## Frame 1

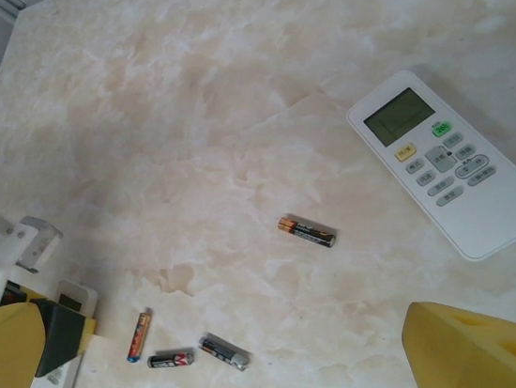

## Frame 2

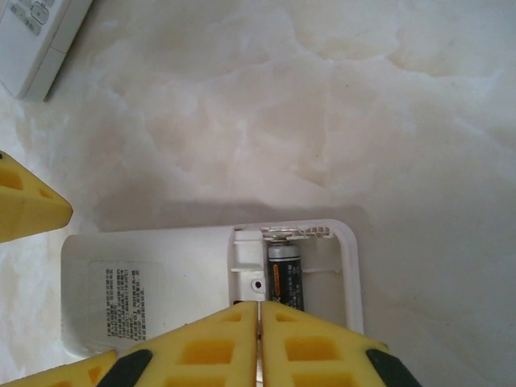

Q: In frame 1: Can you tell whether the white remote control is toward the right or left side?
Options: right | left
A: right
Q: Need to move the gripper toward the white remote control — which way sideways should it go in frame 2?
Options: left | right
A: left
